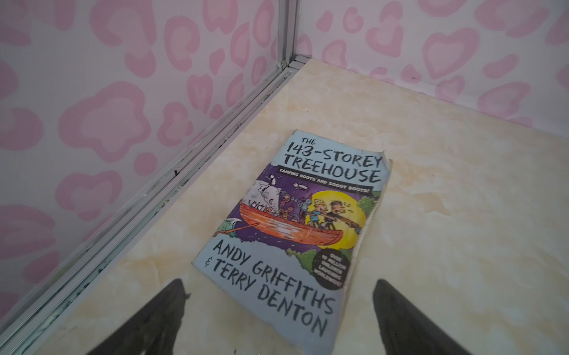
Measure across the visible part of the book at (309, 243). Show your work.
True span ≈ 19.4 cm
Edge pixels: (255, 314), (380, 152)
Apparent span = √((380 − 255)² + (314 − 152)²) = 205 px
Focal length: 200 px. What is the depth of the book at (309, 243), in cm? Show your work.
Distance from the camera = focal length × true span ÷ apparent span = 200 × 19.4 ÷ 205 = 18.9 cm
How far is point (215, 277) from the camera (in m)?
0.168
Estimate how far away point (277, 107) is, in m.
0.330
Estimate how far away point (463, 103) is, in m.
0.362
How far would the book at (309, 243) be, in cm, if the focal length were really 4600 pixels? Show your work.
Distance from the camera = focal length × true span ÷ apparent span = 4600 × 19.4 ÷ 205 = 435.3 cm
